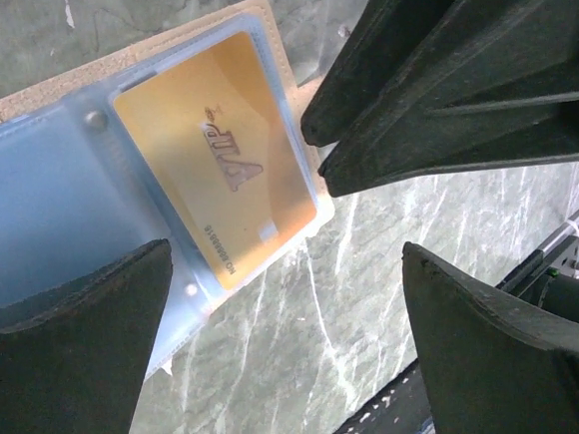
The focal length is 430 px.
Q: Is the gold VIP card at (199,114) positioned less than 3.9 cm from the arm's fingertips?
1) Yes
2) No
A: 2) No
